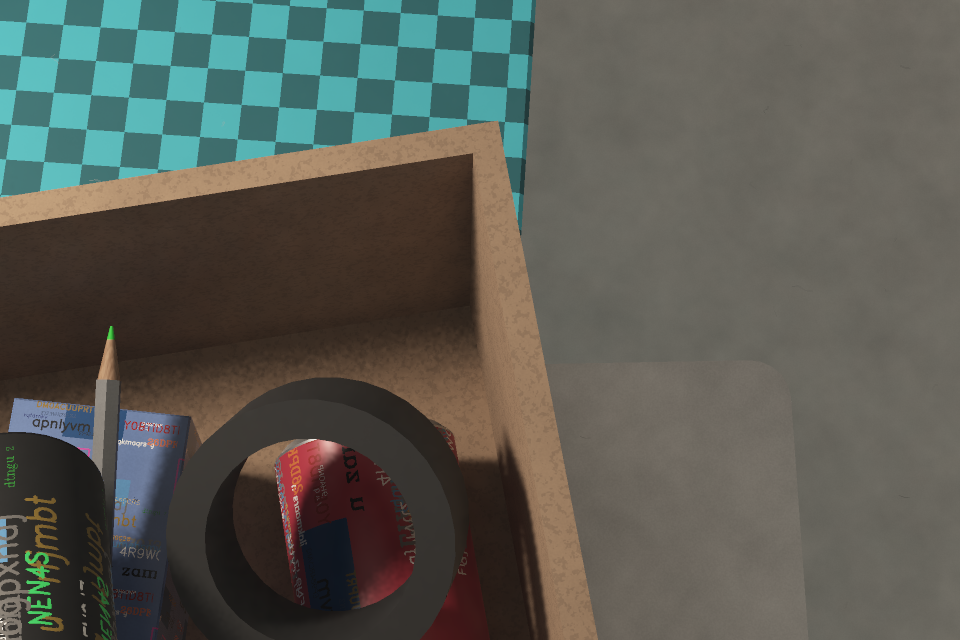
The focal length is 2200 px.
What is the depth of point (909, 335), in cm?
160.2
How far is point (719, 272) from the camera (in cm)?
161.6
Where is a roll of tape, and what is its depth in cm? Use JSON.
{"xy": [348, 422], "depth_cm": 77.5}
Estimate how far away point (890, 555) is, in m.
1.549
